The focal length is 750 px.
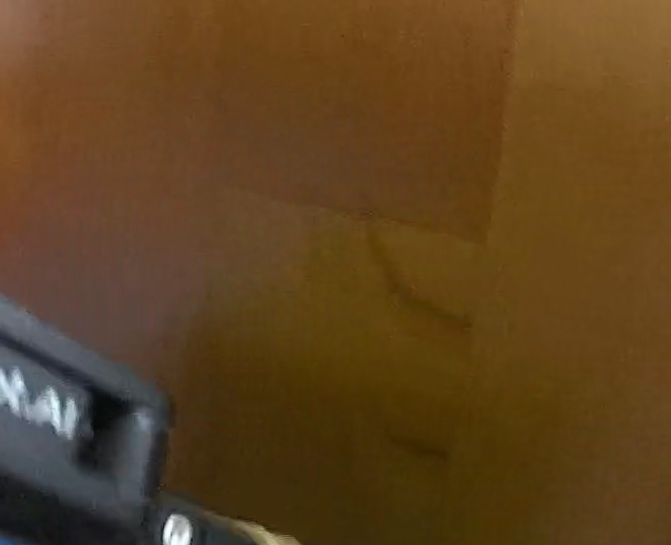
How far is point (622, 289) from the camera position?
0.695 feet

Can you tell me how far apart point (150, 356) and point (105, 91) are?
0.336 ft

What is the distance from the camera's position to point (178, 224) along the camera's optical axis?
10.41 inches

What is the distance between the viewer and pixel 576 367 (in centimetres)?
22.5

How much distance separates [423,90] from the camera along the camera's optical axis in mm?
221

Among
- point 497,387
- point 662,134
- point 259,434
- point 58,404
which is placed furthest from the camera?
point 259,434

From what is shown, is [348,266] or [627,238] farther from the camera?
[348,266]

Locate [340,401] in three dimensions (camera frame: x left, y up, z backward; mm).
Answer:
(-2, -44, -259)

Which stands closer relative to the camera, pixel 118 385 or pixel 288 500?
pixel 118 385

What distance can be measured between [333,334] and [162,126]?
94 millimetres

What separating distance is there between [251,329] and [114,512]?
0.621 feet

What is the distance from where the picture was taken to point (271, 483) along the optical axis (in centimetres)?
27.9

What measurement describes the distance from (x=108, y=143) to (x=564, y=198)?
0.161 m

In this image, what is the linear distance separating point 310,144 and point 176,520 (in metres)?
0.146

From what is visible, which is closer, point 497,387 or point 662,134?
point 662,134

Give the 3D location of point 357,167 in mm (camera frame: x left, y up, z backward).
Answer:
(-7, 33, -235)

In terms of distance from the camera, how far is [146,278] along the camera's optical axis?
27.5cm

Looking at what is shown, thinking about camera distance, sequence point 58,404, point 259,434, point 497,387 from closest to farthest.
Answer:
point 58,404 < point 497,387 < point 259,434

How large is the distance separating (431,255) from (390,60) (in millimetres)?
61

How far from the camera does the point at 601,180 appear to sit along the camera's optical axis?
20.6 centimetres

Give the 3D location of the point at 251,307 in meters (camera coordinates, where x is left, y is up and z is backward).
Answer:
(0.029, -0.012, -0.262)

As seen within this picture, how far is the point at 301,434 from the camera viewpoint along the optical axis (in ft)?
0.880

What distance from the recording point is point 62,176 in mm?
279
